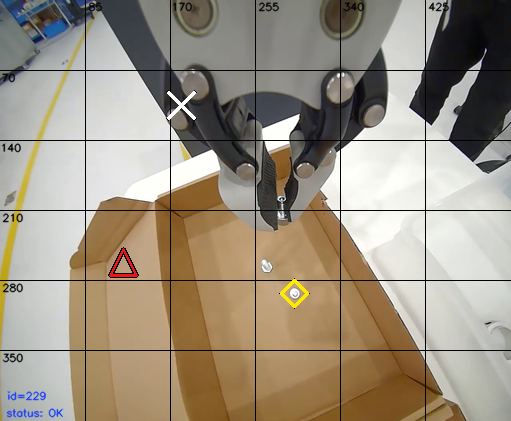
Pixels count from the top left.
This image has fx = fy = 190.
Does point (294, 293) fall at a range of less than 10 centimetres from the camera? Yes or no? No.
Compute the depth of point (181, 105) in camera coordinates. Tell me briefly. Estimated at 6.6 centimetres.
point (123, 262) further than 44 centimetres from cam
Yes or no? No.
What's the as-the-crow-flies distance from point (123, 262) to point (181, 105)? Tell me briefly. My estimate is 32.6 centimetres.
